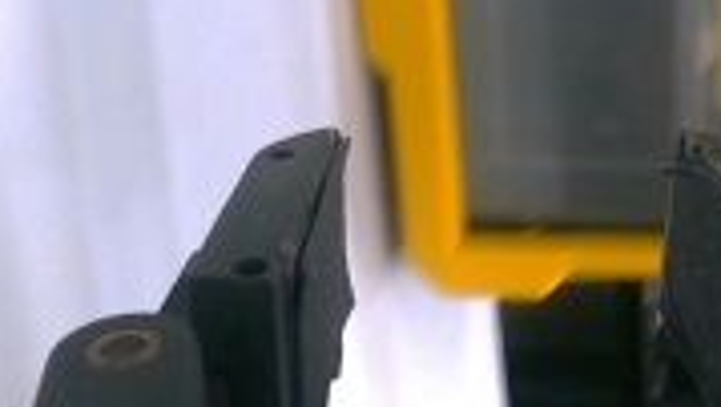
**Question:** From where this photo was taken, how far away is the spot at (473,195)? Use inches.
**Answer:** About 10.9 inches.

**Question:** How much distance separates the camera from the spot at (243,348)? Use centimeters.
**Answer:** Its depth is about 7.6 centimeters.

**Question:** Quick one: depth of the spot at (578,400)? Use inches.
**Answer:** It's roughly 55.1 inches from the lens.

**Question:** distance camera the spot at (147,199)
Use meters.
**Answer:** Estimated at 0.161 meters.

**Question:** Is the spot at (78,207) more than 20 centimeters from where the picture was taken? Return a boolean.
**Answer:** false

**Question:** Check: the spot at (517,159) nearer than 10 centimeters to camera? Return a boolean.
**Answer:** false

